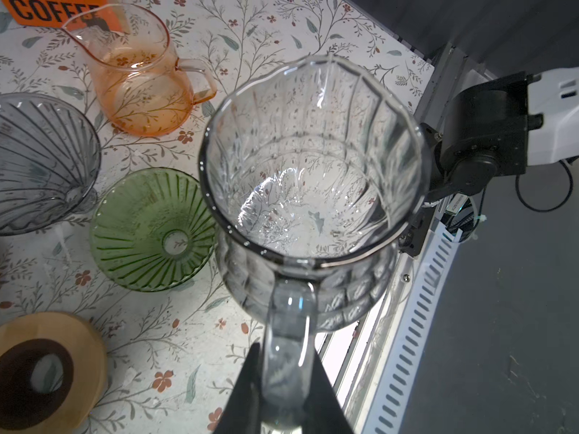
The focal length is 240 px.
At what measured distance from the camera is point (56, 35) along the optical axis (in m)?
0.291

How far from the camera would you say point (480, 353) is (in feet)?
1.057

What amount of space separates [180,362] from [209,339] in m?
0.033

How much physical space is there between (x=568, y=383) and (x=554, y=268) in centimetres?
14.9

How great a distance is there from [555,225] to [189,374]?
0.582 m

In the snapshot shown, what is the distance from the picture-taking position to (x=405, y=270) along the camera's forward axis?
32.8cm

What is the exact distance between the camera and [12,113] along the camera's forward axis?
19.1 centimetres

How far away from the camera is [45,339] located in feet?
0.644

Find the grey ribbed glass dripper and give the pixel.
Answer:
[8, 161]

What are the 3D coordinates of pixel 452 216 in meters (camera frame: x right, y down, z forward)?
(0.241, -0.001, 0.371)

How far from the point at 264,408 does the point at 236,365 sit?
0.712ft

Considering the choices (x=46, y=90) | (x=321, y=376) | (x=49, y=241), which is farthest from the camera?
(x=46, y=90)

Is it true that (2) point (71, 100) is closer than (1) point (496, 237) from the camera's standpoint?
Yes

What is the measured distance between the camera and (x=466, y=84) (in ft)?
1.505

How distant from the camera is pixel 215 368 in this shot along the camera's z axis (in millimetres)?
245

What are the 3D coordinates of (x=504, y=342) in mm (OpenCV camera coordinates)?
(286, 156, 336)

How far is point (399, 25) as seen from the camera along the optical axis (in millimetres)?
498

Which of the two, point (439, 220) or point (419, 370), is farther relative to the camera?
point (439, 220)
